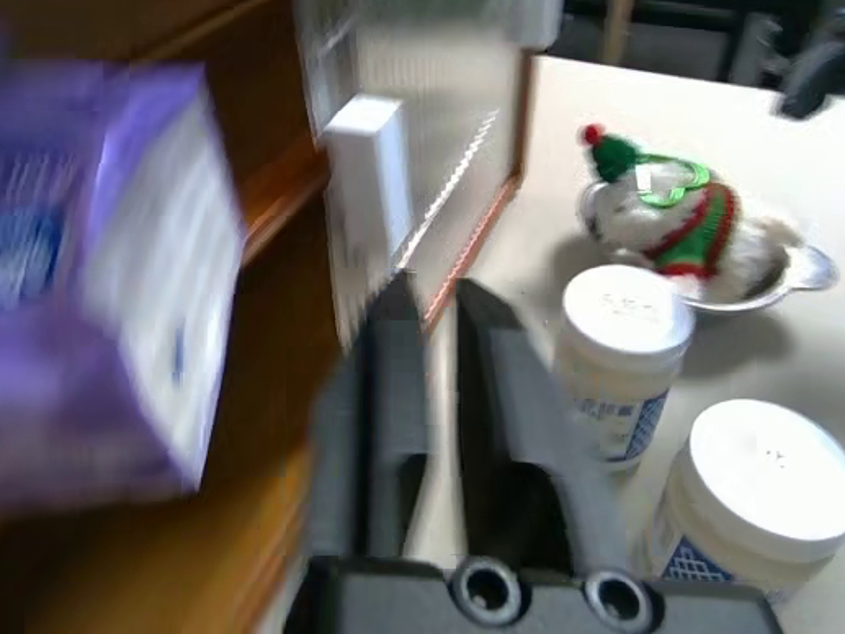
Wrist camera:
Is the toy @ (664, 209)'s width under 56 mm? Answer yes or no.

No

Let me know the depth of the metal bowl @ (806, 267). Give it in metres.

Somewhere near 0.437 m.

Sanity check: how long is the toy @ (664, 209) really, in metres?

Best guess, 0.131 m.

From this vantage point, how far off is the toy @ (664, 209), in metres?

0.409 m.

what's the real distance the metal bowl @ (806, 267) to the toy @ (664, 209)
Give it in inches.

It's about 4.7 in.

